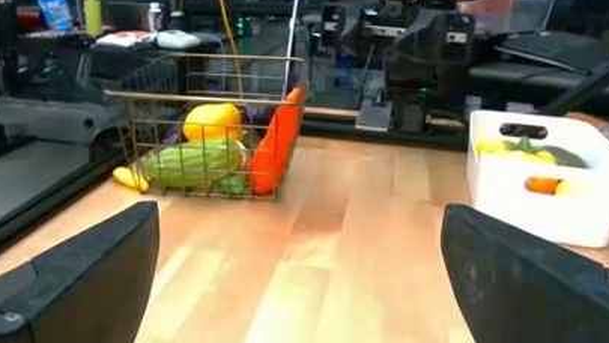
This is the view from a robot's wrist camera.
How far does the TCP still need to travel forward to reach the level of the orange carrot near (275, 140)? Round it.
Counting only the direction the gripper points, the orange carrot near (275, 140) is ahead of the jaw tips by 40 cm.
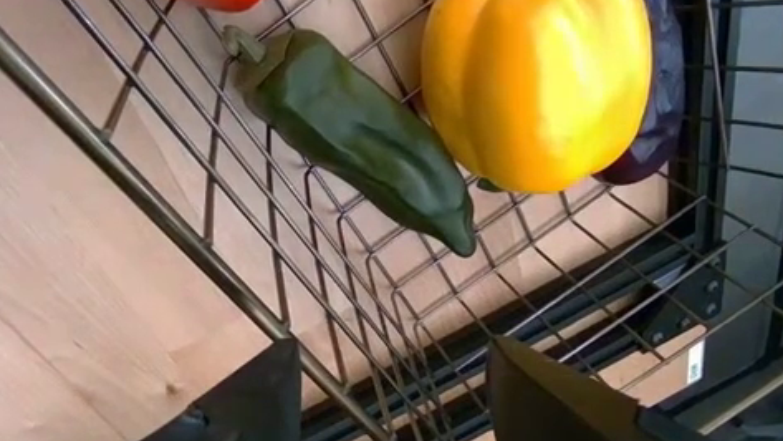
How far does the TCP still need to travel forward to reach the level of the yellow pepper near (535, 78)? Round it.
Counting only the direction the gripper points, the yellow pepper near (535, 78) is ahead of the jaw tips by 9 cm.
